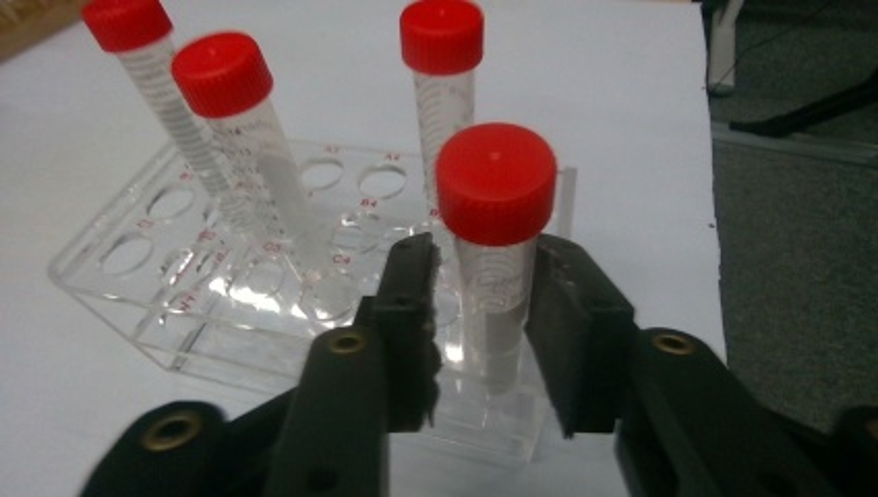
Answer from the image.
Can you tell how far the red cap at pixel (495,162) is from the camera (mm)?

62 mm

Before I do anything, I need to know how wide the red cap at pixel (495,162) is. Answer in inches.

0.6 in

